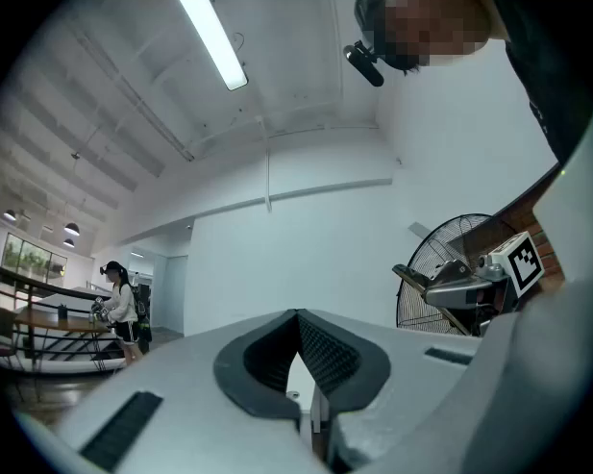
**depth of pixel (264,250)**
1.318 m

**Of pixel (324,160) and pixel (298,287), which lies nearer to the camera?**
pixel (298,287)

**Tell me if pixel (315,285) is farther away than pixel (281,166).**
no

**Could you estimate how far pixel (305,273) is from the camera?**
1.175 m

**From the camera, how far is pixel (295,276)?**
1.183 m

